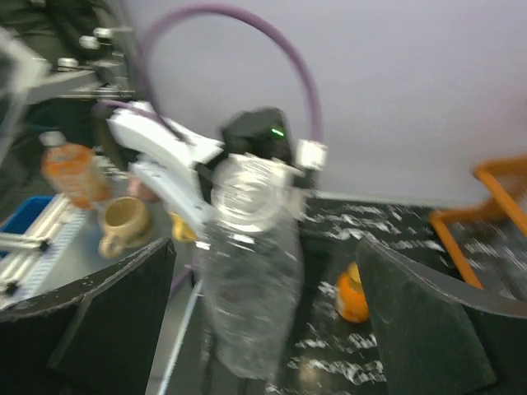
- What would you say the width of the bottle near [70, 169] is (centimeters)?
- ~11.5cm.
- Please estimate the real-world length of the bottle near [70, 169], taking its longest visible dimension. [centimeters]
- ~19.8cm.
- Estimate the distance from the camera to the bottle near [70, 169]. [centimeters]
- ~71.5cm.
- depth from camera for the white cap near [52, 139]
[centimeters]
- ~68.8cm.
